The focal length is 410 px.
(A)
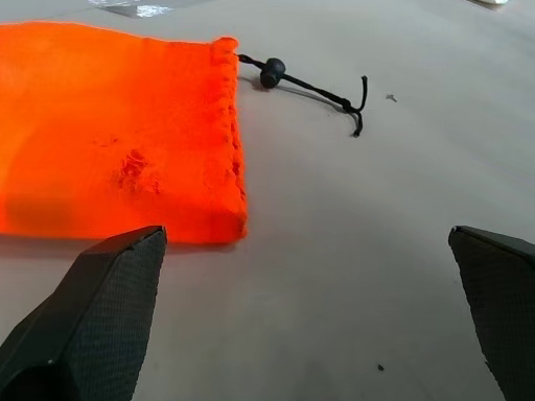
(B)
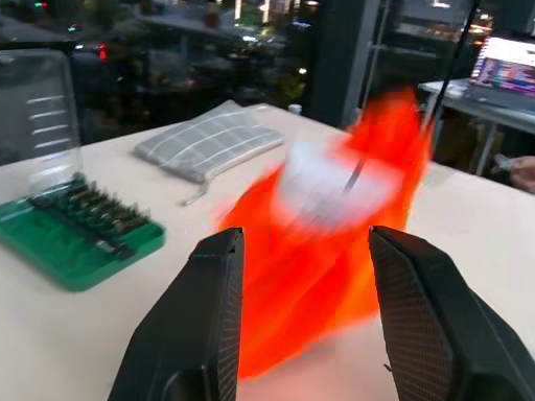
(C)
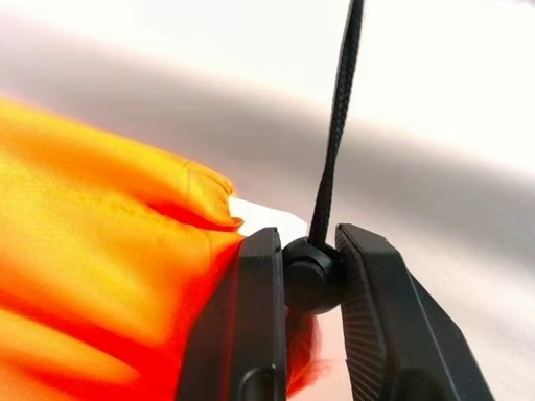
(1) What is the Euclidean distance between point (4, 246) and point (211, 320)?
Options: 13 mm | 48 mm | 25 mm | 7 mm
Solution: 48 mm
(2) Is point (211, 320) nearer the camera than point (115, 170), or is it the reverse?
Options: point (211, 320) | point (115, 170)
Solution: point (211, 320)
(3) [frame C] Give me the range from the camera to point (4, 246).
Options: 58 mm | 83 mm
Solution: 83 mm
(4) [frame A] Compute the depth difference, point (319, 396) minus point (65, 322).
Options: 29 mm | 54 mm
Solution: 54 mm
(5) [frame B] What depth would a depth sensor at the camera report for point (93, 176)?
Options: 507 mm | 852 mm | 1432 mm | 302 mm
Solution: 507 mm
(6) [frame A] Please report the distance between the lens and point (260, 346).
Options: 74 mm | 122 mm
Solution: 122 mm
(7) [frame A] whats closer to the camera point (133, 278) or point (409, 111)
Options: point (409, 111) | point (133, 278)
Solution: point (133, 278)
